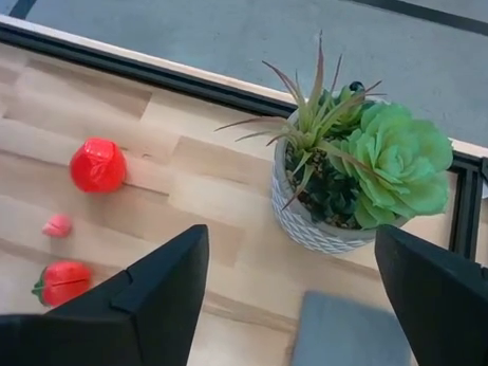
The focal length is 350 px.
Which side of the red fruit at (64, 281), left or right in the image, would need padding to protect it from a sideways knock against the potted plant at (325, 207)?
right
Suppose a grasp at the current spot misses the red ball at (97, 161). Seen from the camera, which side of the empty grasp is the red ball at (97, 161) on, left or right?
left
If the potted plant at (325, 207) were moved to the other side of the red ball at (97, 161), which way would it travel in the picture, left or right?
left
To tow the red fruit at (64, 281) further from the centre of the photo, which side of it should the rope be tied to, right or left?
left
When a scanner sweeps this picture from top to bottom, does it reach the red ball at (97, 161) later than the red fruit at (64, 281)?
no
